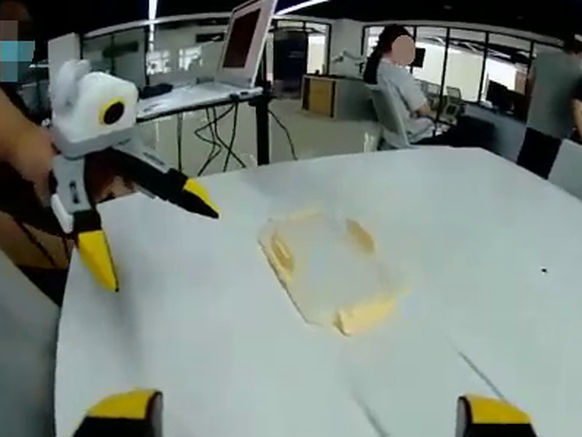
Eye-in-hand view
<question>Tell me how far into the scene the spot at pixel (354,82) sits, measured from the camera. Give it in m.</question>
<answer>In this image, the depth of the spot at pixel (354,82) is roughly 4.12m.</answer>
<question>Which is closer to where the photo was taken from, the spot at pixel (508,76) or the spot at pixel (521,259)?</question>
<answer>For the spot at pixel (508,76) versus the spot at pixel (521,259), closer to the camera is the spot at pixel (521,259).</answer>
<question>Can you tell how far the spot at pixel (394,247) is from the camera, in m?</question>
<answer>The camera is separated from the spot at pixel (394,247) by 0.37m.</answer>
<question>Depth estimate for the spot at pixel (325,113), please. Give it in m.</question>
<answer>The camera's distance to the spot at pixel (325,113) comes out to 4.40m.</answer>
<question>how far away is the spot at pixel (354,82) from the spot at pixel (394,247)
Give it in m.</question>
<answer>Measured in 3D, the distance from the spot at pixel (394,247) to the spot at pixel (354,82) is 4.34m.</answer>
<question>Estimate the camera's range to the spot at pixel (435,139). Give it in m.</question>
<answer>The z-distance from the camera to the spot at pixel (435,139) is 1.60m.</answer>
